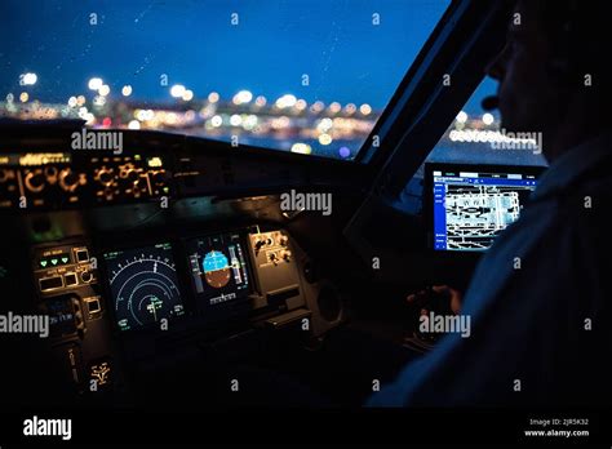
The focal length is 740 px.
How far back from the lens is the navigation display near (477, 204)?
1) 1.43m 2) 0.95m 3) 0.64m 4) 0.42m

1) 1.43m

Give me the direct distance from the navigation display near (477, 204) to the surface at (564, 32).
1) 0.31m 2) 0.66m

2) 0.66m

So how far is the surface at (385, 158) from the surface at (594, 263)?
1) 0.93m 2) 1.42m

1) 0.93m

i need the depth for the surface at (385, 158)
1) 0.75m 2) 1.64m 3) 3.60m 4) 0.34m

2) 1.64m

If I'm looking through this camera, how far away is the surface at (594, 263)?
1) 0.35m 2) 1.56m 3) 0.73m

3) 0.73m

